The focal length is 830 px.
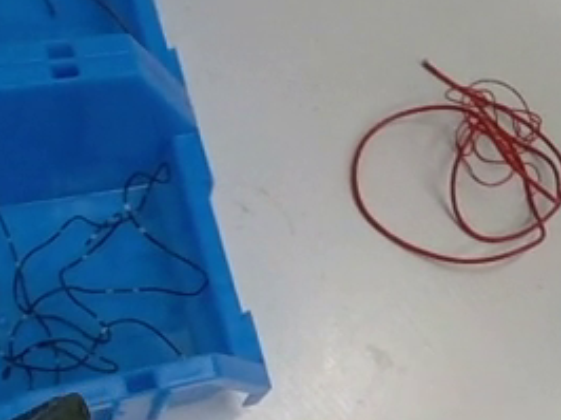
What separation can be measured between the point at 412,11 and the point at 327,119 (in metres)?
0.112

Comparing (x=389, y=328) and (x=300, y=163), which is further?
(x=300, y=163)

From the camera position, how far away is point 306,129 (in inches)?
20.51

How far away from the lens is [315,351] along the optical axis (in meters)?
0.460

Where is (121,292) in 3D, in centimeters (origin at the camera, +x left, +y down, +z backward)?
(8.2, 4.4, -43.6)

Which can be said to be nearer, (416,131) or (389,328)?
(389,328)

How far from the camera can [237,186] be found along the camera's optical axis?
49.3 cm

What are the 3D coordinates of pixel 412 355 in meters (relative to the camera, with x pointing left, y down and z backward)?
(-0.077, 0.085, -0.472)

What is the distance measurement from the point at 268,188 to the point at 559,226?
195mm

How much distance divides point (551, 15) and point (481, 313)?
24.6cm

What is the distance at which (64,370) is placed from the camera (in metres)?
0.419

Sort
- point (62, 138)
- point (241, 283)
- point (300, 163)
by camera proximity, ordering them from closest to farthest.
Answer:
point (62, 138) < point (241, 283) < point (300, 163)

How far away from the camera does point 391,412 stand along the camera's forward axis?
0.454 meters

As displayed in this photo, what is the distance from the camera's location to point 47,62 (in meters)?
0.372

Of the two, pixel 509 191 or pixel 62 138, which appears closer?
pixel 62 138

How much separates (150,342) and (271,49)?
0.209 m

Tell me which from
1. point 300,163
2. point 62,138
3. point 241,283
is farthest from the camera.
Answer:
point 300,163

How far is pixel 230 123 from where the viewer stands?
1.674 ft

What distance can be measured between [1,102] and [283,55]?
215 millimetres

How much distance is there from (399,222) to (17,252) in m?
0.220

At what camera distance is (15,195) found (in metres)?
0.444

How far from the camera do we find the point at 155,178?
0.464 metres

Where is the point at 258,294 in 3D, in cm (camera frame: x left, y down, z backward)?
(1.2, 4.8, -46.7)
